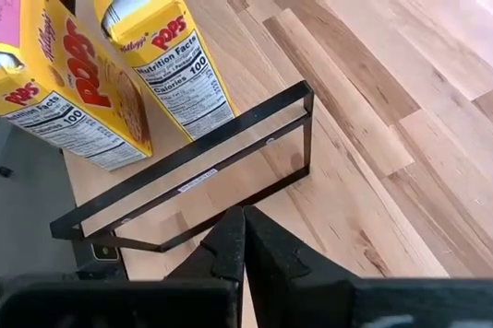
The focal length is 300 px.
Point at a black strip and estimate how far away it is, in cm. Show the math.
Pixel: (60, 226)
Endpoints: (51, 234), (306, 83)
Span in pixels = sqrt((306 - 51)^2 + (234 - 83)^2) = 296 px
Physical span ≈ 20.4 cm
Depth = focal length * physical span / span in pixels = 300 * 20.4 / 296 = 20.7 cm
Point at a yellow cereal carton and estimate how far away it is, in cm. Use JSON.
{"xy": [33, 73], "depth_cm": 14.0}
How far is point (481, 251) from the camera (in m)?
0.288
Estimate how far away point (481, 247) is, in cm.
28.9
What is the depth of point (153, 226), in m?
0.389
